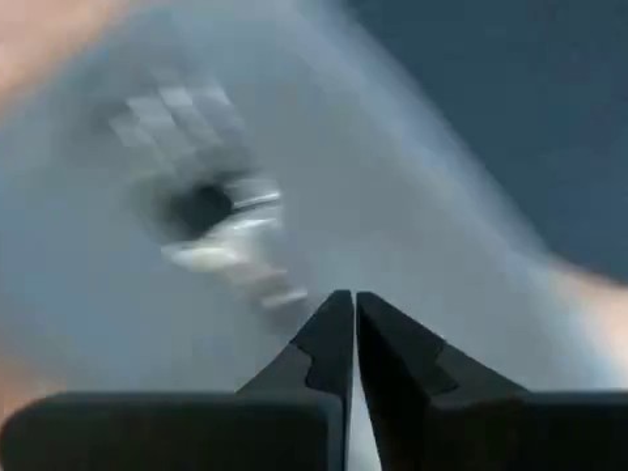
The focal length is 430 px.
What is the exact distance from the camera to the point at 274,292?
0.130 m

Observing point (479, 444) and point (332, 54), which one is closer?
point (479, 444)

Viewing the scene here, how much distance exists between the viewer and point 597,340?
0.160m

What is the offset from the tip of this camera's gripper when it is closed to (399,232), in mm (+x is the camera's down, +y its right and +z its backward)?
(-21, 16, -28)

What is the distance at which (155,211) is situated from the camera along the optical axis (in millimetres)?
120

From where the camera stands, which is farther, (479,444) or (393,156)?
(393,156)

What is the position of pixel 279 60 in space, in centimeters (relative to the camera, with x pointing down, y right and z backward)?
(-5.1, -1.0, -12.4)

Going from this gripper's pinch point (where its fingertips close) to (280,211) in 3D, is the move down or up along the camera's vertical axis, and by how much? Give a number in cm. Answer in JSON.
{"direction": "up", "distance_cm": 2.7}

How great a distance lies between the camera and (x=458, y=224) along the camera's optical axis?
0.471 feet

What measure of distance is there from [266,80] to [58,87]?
5.5cm

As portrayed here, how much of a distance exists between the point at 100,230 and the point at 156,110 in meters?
0.036

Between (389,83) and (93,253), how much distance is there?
0.101 meters

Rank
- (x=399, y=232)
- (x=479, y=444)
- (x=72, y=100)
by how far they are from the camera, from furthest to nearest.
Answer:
(x=399, y=232), (x=72, y=100), (x=479, y=444)

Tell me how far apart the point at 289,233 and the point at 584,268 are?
0.113m

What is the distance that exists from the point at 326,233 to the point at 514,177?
71 millimetres

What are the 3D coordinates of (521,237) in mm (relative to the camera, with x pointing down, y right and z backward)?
(1, 74, -149)

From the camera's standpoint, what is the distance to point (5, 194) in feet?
0.355

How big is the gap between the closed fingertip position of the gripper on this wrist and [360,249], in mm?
30

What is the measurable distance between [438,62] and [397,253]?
0.064m

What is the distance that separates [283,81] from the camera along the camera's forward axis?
125 mm

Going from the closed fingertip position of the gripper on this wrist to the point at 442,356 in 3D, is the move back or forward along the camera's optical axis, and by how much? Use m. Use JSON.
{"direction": "back", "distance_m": 0.040}

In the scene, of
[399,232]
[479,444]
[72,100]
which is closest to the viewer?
[479,444]

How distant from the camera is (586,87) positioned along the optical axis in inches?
5.94

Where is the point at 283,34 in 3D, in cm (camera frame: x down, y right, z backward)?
(-5.9, -0.9, -12.5)

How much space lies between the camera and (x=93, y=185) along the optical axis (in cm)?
11.5

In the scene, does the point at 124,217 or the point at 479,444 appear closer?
the point at 479,444

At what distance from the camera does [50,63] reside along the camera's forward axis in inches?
4.40
